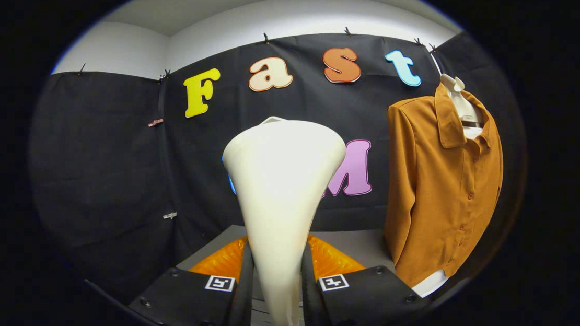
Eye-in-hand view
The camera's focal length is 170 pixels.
> Work out how far pixel <362, 114> is from the camera's viewpoint. In cm, please.
About 76.7 centimetres
> How far away does the grey tabletop at <353, 245> sit from the point where this was shot (cm)?
About 37.6 centimetres
> Estimate depth: pixel <339, 211>. In cm, please.
About 82.0 centimetres
> How far is pixel <397, 206> from where the picture was taken (cm)?
About 28.4 centimetres
> What distance is the cream-white plastic garment steamer at <282, 188> from the camera at (cm)?
About 11.3 centimetres
> At what distance from the camera does pixel <288, 243> appear (cm)?
About 10.5 centimetres
